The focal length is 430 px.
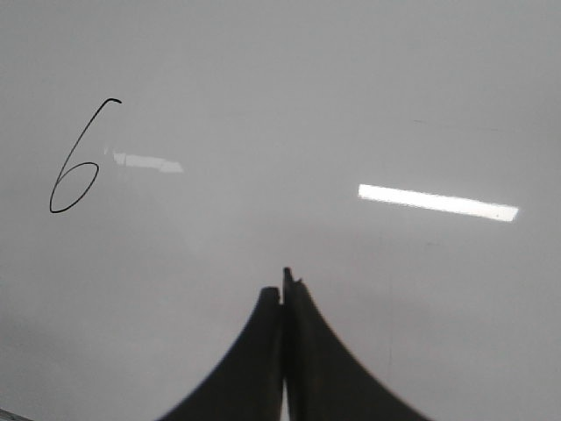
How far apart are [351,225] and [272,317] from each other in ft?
0.903

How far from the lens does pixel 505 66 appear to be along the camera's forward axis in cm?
34.0

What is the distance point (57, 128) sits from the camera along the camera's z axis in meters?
0.450

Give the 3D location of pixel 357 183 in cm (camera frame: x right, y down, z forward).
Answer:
(6.7, -1.4, 36.4)

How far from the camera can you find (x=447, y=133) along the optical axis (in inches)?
13.71

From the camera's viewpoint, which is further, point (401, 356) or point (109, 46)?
point (109, 46)

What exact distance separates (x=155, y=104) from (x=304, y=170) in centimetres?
16.3

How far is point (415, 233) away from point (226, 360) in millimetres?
295

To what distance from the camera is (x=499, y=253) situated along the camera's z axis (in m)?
0.330

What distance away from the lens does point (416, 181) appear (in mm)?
352

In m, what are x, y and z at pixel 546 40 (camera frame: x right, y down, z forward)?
(0.207, -0.123, 0.334)

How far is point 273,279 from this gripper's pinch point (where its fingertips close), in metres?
0.260

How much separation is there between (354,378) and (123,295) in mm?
381

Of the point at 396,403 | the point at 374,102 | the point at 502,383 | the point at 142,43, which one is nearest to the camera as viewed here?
the point at 396,403

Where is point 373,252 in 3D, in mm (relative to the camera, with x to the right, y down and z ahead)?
(79, 42, 355)

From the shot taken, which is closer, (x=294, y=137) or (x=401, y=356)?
(x=401, y=356)

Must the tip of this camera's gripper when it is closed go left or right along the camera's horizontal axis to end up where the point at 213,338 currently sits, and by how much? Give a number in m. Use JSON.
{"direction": "left", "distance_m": 0.060}

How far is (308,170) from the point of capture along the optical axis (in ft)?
1.233

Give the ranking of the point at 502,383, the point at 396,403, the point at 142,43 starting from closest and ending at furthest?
the point at 396,403
the point at 502,383
the point at 142,43

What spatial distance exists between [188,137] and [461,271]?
0.265m

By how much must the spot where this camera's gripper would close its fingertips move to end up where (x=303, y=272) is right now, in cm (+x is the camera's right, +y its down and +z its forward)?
(1.9, 2.9, 25.1)

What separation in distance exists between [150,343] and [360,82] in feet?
0.988

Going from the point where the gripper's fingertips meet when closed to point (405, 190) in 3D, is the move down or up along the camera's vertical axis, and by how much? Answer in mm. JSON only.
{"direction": "up", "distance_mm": 40}

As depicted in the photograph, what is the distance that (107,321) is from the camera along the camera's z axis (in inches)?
16.33

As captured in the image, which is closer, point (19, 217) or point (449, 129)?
point (449, 129)

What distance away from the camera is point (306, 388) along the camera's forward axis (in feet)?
0.227

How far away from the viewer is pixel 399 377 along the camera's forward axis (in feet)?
1.109
